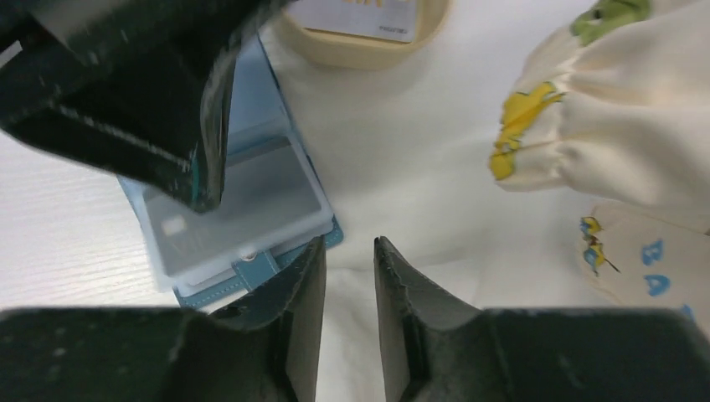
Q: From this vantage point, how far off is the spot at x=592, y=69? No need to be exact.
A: 10 cm.
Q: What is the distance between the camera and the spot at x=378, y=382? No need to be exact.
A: 21 cm.
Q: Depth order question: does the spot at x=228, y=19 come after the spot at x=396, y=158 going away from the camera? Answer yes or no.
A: No.
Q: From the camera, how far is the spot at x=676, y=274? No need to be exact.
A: 16 cm.
